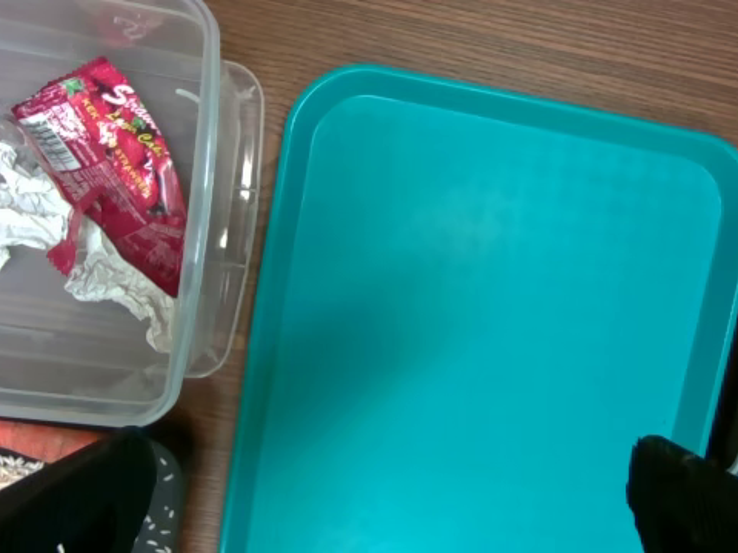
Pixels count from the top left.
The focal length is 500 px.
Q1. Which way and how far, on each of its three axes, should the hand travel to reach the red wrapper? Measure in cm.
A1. 16.8 left, 3.0 up, 21.0 forward

